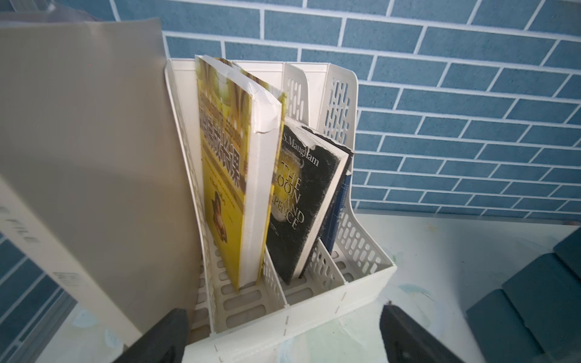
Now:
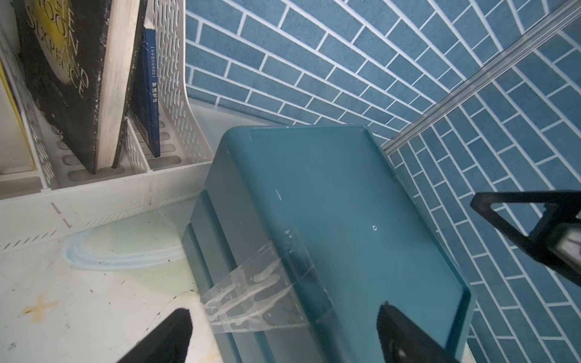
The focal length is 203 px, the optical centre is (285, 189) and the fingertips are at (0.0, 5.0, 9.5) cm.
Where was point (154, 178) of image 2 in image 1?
[349, 288]
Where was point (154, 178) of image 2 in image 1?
[349, 289]
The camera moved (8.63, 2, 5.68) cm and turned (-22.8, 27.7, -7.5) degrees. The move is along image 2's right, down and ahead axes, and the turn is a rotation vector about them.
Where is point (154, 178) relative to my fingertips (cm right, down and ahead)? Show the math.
In image 1: (349, 288)
Lens distortion: small
Corrected for the turn = (349, 288) rotated by (22.8, -27.7, 7.5) degrees = (239, 199)
Disparity in x = 239 - 154 = 85 px
Pixels from centre = 239 - 285 = -46 px
Depth = (focal length * move right - pixels from centre * move ahead) / disparity = (203 * 8.63 - (-46) * 5.68) / 85 = (1751.89 - (-261.28)) / 85 = 2013.17 / 85 = 23.7 cm
Right of the camera = (x - centre x) * depth / focal length = (154 - 285) * 23.7 / 203 = -15.3 cm
Down from the camera = (y - centre y) * depth / focal length = (178 - 189) * 23.7 / 203 = -1.3 cm
From the fingertips = (right, down, depth) - fingertips = (-15.3, -1.3, 23.7) - (0.0, 5.0, 9.5) = (-15.3, -6.3, 14.2) cm
Between the fingers? no
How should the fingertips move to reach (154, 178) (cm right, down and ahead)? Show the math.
In image 1: (349, 289)
Lens distortion: small
Corrected for the turn = (349, 289) rotated by (22.8, -27.7, 7.5) degrees = (239, 199)
Disparity in x = 239 - 154 = 85 px
Pixels from centre = 239 - 285 = -46 px
Depth = (focal length * move right - pixels from centre * move ahead) / disparity = (203 * 8.63 - (-46) * 5.68) / 85 = (1751.89 - (-261.28)) / 85 = 2013.17 / 85 = 23.7 cm
Right of the camera = (x - centre x) * depth / focal length = (154 - 285) * 23.7 / 203 = -15.3 cm
Down from the camera = (y - centre y) * depth / focal length = (178 - 189) * 23.7 / 203 = -1.3 cm
From the fingertips = (right, down, depth) - fingertips = (-15.3, -1.3, 23.7) - (0.0, 5.0, 9.5) = (-15.3, -6.3, 14.2) cm
Between the fingers? no
